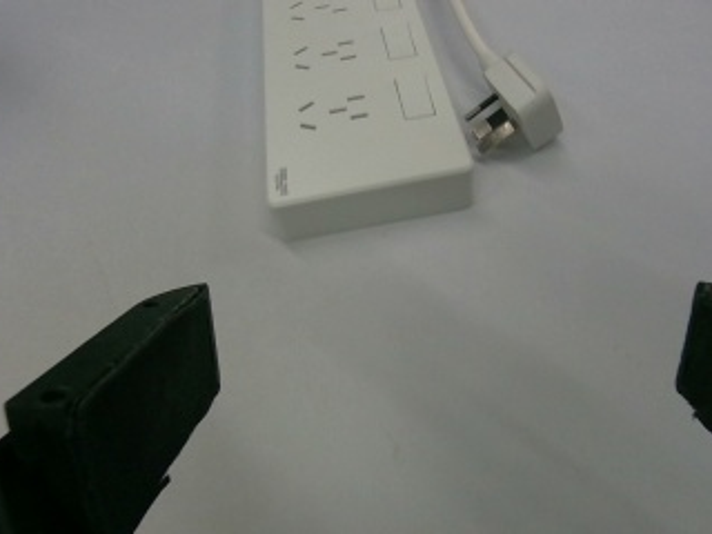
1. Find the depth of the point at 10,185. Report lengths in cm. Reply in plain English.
Depth: 26.8 cm.
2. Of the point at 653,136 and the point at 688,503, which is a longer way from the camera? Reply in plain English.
The point at 653,136 is farther.
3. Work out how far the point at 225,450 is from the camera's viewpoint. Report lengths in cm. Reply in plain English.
I'd say 17.4 cm.
